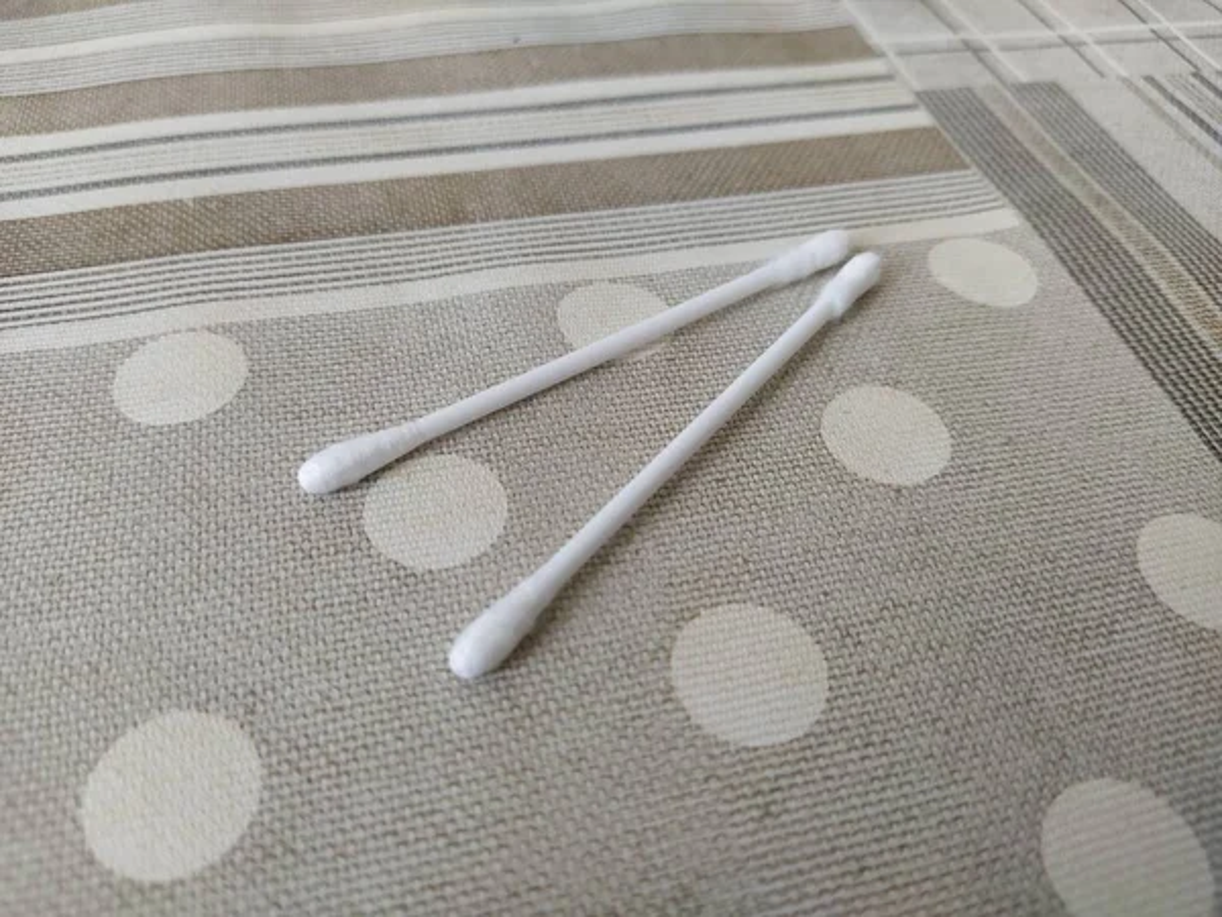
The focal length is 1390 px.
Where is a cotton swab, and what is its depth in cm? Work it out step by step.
Position in the image: (559, 369)
Edges: (302, 483), (848, 239)
Size in the image = √((848 - 302)² + (483 - 239)²) = 598 px
Actual size ≈ 6.8 cm
Distance from the camera = focal length × actual size / size in the image = 1390 × 6.8 / 598 = 15.8 cm
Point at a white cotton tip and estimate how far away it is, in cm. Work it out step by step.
Position in the image: (355, 459)
Edges: (298, 481), (418, 433)
Size in the image = √((418 - 298)² + (481 - 433)²) = 129 px
Actual size ≈ 1.4 cm
Distance from the camera = focal length × actual size / size in the image = 1390 × 1.4 / 129 = 15.1 cm
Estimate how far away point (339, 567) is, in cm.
14.4
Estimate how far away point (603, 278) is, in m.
0.17
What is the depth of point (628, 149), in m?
0.19
